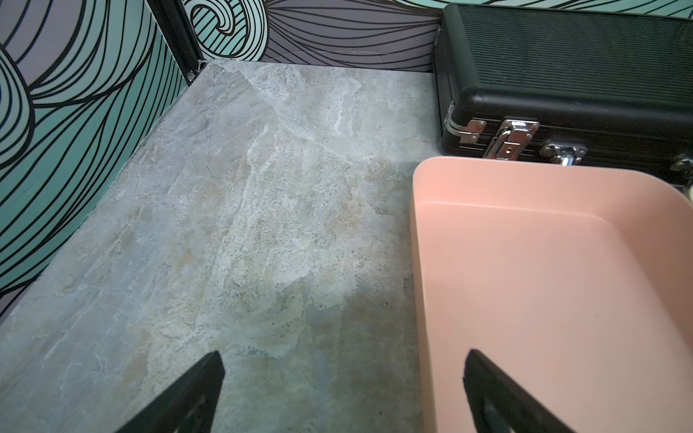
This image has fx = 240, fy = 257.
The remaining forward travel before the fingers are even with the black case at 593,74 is 18.0 cm.
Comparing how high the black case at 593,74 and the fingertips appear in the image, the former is higher.
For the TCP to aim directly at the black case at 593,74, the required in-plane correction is 21.8 cm right and 10.0 cm up.
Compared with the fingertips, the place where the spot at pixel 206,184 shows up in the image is higher.
